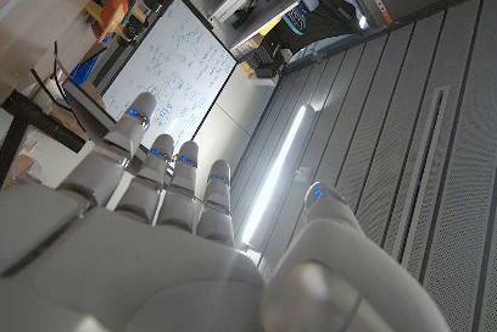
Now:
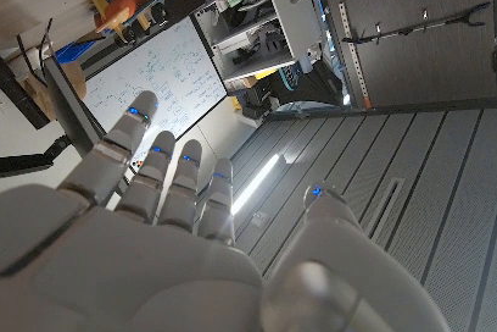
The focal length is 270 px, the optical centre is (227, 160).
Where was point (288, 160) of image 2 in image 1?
[316, 108]
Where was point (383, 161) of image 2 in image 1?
[420, 74]
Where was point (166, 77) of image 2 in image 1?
[173, 66]
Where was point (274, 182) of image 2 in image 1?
[308, 134]
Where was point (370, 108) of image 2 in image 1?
[392, 22]
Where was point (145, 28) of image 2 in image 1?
[143, 20]
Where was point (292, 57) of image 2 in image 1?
out of view
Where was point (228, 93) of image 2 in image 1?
[237, 61]
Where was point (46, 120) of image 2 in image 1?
[82, 141]
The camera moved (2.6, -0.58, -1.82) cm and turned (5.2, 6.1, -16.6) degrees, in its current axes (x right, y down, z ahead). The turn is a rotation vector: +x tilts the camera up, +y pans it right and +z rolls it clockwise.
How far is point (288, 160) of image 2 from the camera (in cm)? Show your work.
Match in image 1: (316, 108)
Lens distortion: small
With the camera's turn undone = (316, 108) rotated by (-5.2, -6.1, 16.6) degrees = (292, 156)
Parallax in x = 292 − 288 = 4 px, too small to triangulate
Depth ≈ 260.0 cm
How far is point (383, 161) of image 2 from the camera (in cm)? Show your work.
Match in image 1: (420, 74)
Lens distortion: small, but non-square pixels can throw off triangulation
Depth ≈ 201.2 cm
